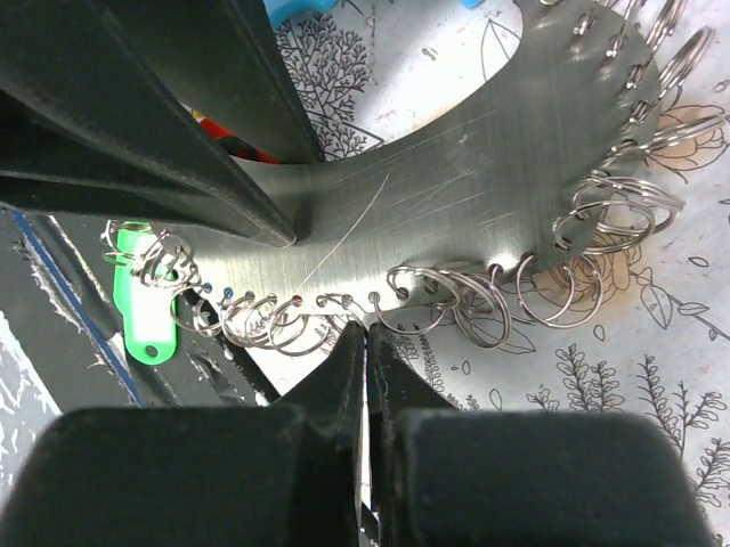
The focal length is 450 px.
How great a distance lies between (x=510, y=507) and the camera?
3.0cm

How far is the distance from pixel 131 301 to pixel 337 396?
14.4 cm

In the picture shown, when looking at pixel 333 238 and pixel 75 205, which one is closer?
pixel 75 205

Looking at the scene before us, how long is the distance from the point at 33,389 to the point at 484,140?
0.27 metres

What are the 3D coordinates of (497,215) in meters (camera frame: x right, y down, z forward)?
(0.037, -0.018, 0.127)

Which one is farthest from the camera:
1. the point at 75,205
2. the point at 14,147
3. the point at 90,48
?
the point at 75,205

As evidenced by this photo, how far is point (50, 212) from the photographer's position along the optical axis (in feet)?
0.38

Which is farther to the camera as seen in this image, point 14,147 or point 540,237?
point 540,237

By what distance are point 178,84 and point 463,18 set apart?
8.5 centimetres

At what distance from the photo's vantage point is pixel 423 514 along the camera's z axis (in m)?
0.03

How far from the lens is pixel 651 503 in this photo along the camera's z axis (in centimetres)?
3.0

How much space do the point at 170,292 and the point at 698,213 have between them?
183 millimetres

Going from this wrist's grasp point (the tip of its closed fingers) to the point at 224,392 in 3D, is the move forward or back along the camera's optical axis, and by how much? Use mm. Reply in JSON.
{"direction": "forward", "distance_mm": 41}

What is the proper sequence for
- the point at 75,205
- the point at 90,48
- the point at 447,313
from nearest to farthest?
1. the point at 90,48
2. the point at 75,205
3. the point at 447,313

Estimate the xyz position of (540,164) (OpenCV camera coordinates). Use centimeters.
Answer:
(4.7, -3.1, 12.1)

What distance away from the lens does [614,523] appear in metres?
0.03

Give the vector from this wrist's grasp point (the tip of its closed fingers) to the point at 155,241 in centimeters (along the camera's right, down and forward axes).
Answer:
(-8.1, -3.3, 2.1)

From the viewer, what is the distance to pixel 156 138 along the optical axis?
0.09 metres

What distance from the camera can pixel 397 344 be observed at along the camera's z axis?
0.495ft

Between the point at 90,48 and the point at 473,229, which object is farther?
the point at 473,229

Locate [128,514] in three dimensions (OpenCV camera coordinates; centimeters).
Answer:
(-1.6, 1.6, 3.0)

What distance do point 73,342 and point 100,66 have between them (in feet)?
0.66

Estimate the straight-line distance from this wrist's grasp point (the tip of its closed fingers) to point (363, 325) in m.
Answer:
0.003

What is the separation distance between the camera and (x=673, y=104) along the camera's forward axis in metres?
0.11

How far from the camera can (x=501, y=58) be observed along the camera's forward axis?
0.13 m

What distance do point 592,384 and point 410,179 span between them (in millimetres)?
80

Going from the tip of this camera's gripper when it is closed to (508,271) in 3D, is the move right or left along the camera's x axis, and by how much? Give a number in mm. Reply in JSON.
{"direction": "right", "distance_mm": 40}
